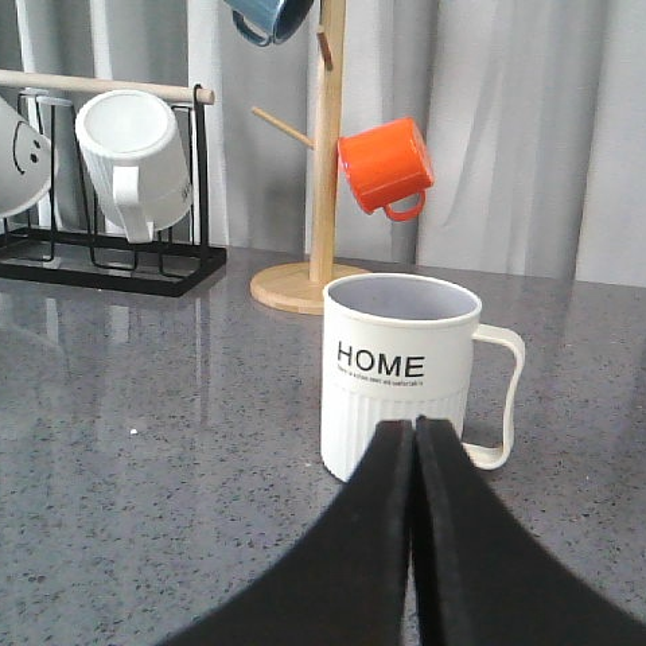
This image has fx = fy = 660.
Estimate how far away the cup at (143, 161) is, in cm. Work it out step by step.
Real span ≈ 7.6 cm
Edges: (92, 179), (182, 148)
Apparent span = √((182 − 92)² + (179 − 148)²) = 95 px
Distance = focal length × real span / apparent span = 660 × 7.6 / 95 = 52.8 cm
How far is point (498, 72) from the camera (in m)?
0.69
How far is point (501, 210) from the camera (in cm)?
75.0
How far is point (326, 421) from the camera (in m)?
0.35
